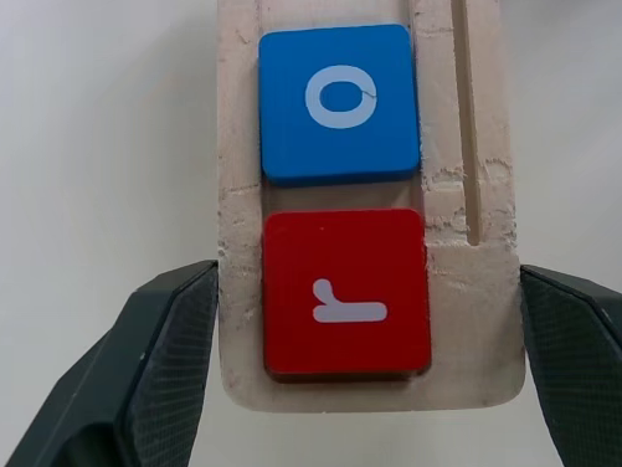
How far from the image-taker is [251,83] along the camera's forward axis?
0.108 meters

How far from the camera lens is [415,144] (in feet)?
0.325

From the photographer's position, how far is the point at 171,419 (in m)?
0.070

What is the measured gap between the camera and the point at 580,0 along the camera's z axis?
17.0 centimetres

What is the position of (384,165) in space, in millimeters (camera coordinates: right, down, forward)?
(15, -14, 99)

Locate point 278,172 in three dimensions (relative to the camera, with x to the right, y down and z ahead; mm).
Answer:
(-7, -13, 101)

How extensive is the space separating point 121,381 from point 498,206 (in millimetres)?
77

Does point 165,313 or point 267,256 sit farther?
point 267,256

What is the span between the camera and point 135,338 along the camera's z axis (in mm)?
68

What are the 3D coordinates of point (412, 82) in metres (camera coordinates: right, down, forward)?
(0.021, -0.032, 0.102)

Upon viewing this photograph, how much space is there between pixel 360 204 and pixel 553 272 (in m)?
0.041

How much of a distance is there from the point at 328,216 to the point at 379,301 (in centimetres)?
2.0

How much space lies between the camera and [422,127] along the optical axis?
0.337 feet

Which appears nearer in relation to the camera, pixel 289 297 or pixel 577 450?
pixel 577 450

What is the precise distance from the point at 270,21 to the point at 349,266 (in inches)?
2.38

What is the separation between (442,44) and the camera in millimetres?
105

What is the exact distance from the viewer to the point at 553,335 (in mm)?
84

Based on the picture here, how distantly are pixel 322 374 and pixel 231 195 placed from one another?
4.2 cm

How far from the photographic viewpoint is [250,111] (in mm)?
107

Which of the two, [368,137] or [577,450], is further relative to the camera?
[368,137]
